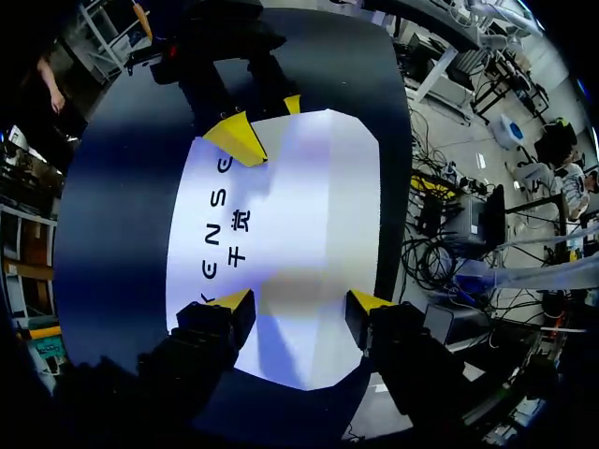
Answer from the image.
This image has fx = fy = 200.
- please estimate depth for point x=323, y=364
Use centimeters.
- Approx. 9.7 cm
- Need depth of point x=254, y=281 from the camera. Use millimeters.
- Approx. 112 mm
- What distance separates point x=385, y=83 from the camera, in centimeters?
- Approx. 23.6 cm
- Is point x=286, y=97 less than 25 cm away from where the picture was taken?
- Yes
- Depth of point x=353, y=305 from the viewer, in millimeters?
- Approx. 100 mm
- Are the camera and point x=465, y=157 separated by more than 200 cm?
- No
